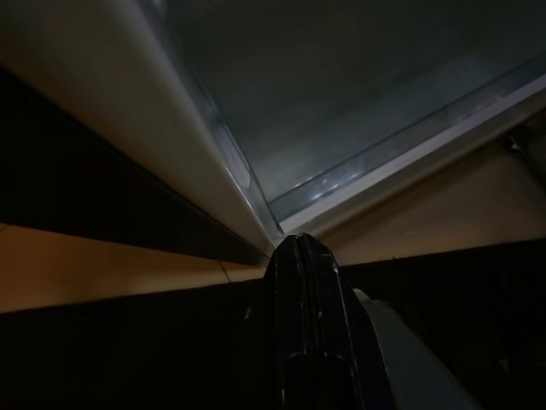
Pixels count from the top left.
Say the depth of the point at (303,327).
=> 7.1 centimetres
depth from camera for the point at (47,75)
=> 6.2 centimetres
Please report the distance between the lens and the point at (305,237).
=> 9.7 centimetres
What's the camera's distance to the point at (334,350)?
=> 6.6 centimetres
